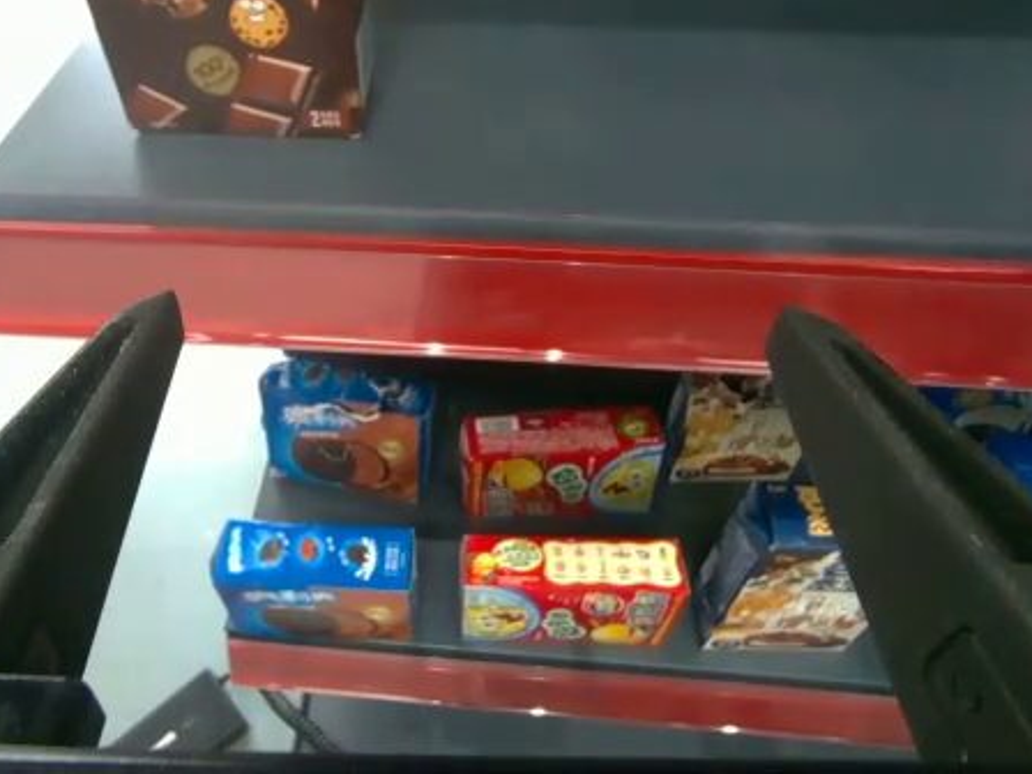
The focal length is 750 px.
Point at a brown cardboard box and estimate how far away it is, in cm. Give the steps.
Position in the image: (226, 17)
Edges: (102, 41), (358, 41)
Size in the image = 358 - 102 = 256 px
Physical size ~ 8.8 cm
Depth = focal length * physical size / size in the image = 750 * 8.8 / 256 = 25.8 cm
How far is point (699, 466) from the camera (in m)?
0.610
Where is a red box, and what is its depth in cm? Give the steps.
Position in the image: (595, 590)
Edges: (463, 588), (686, 592)
Size in the image = sqrt((686 - 463)**2 + (592 - 588)**2) = 223 px
Physical size ~ 14.5 cm
Depth = focal length * physical size / size in the image = 750 * 14.5 / 223 = 48.8 cm
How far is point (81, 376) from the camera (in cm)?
10.1
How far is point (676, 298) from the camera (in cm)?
24.4
